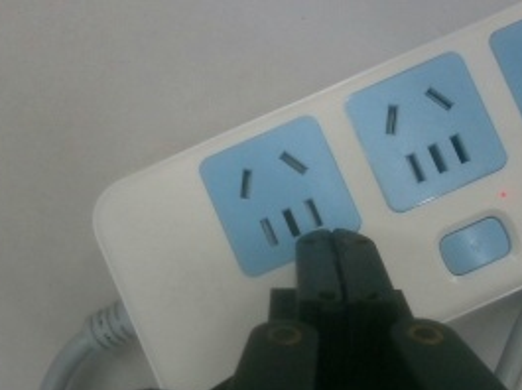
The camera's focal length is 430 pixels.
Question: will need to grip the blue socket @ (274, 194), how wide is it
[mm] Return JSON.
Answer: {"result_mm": 33}

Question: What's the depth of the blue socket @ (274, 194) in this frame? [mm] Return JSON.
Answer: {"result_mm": 113}

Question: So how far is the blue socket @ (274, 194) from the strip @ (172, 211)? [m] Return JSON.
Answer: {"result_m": 0.03}

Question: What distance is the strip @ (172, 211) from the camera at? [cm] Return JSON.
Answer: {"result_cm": 11}

